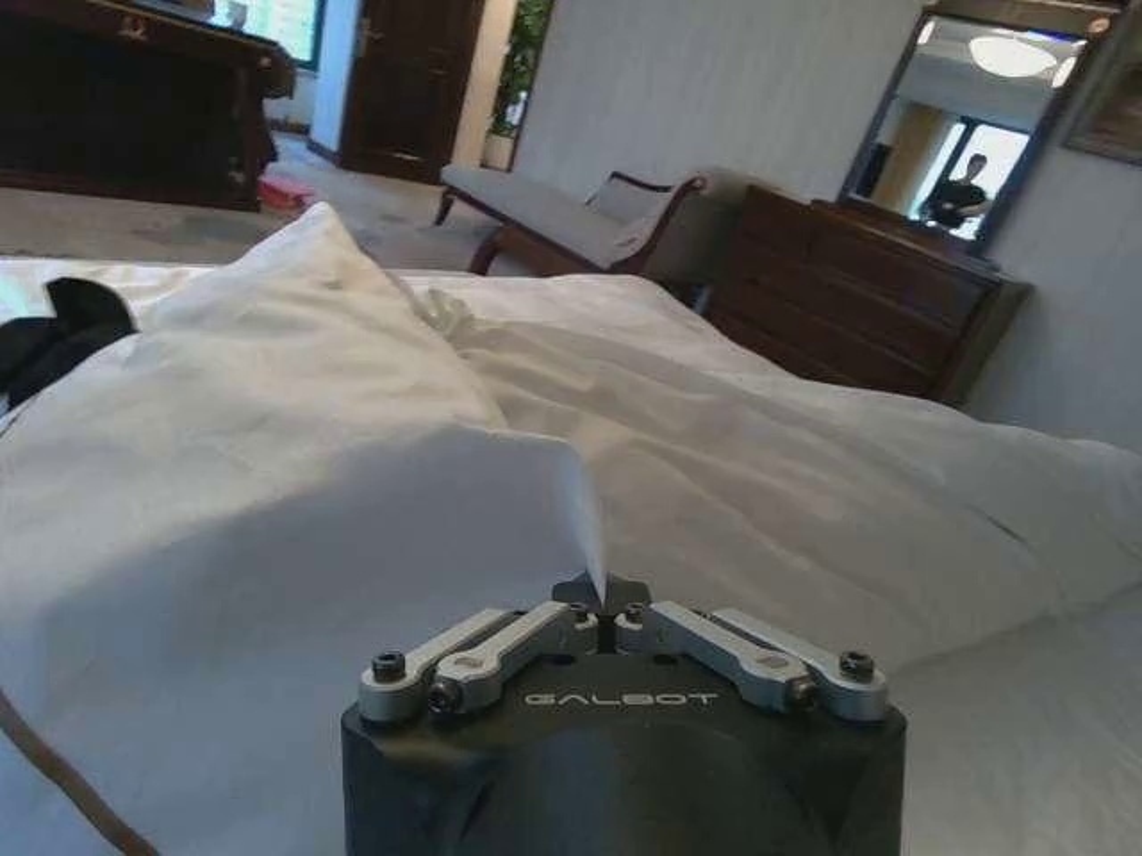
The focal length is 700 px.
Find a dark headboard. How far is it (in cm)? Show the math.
Position in the image: (850, 304)
Edges: (732, 258), (985, 357)
Size in the image = √((985 − 732)² + (357 − 258)²) = 272 px
Real size ≈ 113.3 cm
Distance = focal length × real size ÷ size in the image = 700 × 113.3 ÷ 272 = 291.6 cm
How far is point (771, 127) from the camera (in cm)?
350.6
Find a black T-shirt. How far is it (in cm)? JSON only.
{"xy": [950, 197], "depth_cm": 297.8}
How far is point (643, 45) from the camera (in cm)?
397.2
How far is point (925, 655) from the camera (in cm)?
78.6
